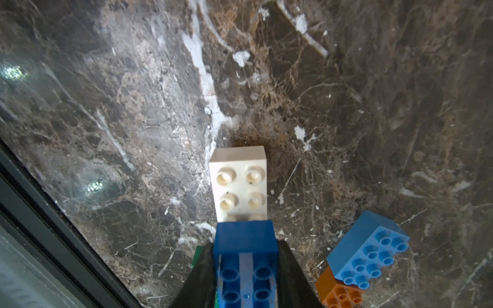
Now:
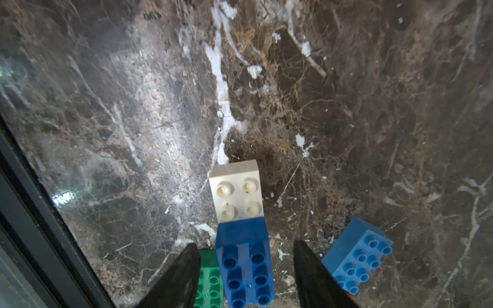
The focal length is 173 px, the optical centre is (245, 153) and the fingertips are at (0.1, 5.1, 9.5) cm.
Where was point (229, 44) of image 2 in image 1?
[209, 29]
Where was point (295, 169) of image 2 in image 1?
[296, 164]
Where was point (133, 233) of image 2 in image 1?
[137, 233]
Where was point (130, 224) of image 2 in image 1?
[133, 225]
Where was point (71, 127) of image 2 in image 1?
[60, 136]
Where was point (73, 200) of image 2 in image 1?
[77, 206]
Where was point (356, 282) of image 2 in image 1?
[367, 278]
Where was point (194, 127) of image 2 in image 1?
[182, 127]
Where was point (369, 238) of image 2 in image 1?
[381, 234]
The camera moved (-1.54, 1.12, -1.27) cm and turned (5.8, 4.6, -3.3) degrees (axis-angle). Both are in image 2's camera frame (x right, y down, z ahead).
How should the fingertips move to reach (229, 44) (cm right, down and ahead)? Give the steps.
Same point in image 1: (209, 29)
Lens distortion: small
Without the rotation = (209, 29) rotated by (-5.8, -4.6, 3.3) degrees = (204, 50)
Shift in x = 204 - 229 = -25 px
Pixels from centre = 204 - 245 = -41 px
Depth = (focal length * move right - pixels from centre * move ahead) / shift = (173 * (-1.54) - (-41) * (-1.27)) / (-25) = (-266.42 - 52.07) / (-25) = -318.49 / (-25) = 12.7 cm
Right of the camera ≈ -1.2 cm
Down from the camera ≈ -7.5 cm
From the fingertips = (right, down, depth) - fingertips = (-1.2, -7.5, 12.7) - (0.1, 5.1, 9.5) = (-1.3, -12.6, 3.2) cm
Between the fingers? no
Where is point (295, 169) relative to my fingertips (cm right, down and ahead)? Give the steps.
Same point in image 1: (296, 164)
Lens distortion: small
Without the rotation = (296, 164) rotated by (-5.8, -4.6, 3.3) degrees = (281, 184)
Shift in y = 184 - 169 = 15 px
Pixels from centre = 184 - 153 = 31 px
Depth = (focal length * move down - pixels from centre * move ahead) / shift = (173 * 1.12 - 31 * (-1.27)) / 15 = (193.76 - (-39.37)) / 15 = 233.13 / 15 = 15.5 cm
Right of the camera = (x - centre x) * depth / focal length = (295 - 245) * 15.5 / 173 = 4.5 cm
Down from the camera = (y - centre y) * depth / focal length = (169 - 153) * 15.5 / 173 = 1.4 cm
From the fingertips = (right, down, depth) - fingertips = (4.5, 1.4, 15.5) - (0.1, 5.1, 9.5) = (4.4, -3.7, 6.0) cm
Between the fingers? no
